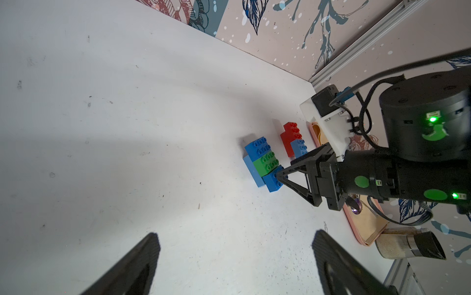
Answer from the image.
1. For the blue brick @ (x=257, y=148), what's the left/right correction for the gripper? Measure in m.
right by 0.05m
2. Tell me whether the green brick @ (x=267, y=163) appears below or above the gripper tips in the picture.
above
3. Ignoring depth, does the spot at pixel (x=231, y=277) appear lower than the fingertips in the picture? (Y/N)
Y
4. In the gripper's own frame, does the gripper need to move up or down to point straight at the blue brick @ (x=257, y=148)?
down
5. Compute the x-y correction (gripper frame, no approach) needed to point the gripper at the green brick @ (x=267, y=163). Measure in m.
right by 0.06m, down by 0.09m
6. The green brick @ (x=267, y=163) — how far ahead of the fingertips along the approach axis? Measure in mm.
approximately 207mm
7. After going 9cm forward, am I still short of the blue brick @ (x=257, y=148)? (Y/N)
Y
